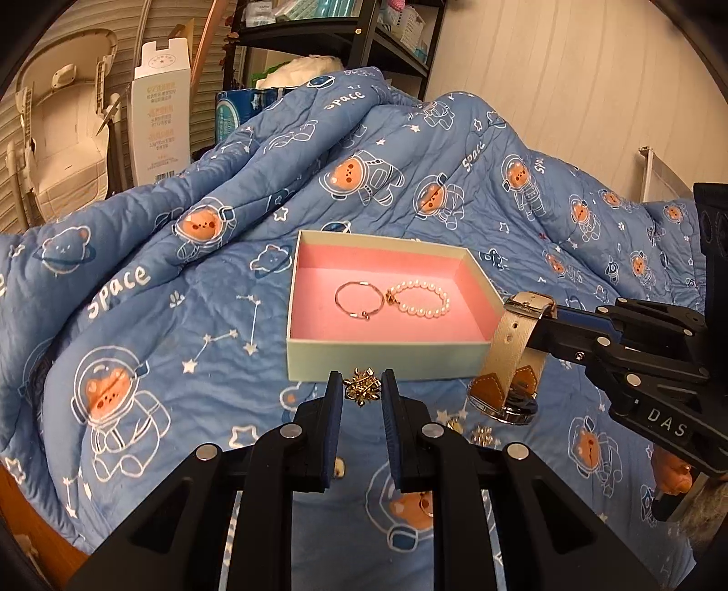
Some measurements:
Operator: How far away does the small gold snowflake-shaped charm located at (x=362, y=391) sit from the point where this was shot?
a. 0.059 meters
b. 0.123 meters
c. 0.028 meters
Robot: b
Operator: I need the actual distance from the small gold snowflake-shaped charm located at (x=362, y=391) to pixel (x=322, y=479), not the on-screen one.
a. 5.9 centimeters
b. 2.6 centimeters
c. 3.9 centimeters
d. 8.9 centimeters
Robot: a
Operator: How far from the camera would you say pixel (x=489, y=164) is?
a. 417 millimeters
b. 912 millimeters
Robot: a
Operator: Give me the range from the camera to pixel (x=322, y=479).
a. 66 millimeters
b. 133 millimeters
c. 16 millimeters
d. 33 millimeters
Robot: a
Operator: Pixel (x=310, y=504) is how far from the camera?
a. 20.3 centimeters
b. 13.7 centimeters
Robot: b
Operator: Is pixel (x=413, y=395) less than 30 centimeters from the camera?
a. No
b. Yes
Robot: b
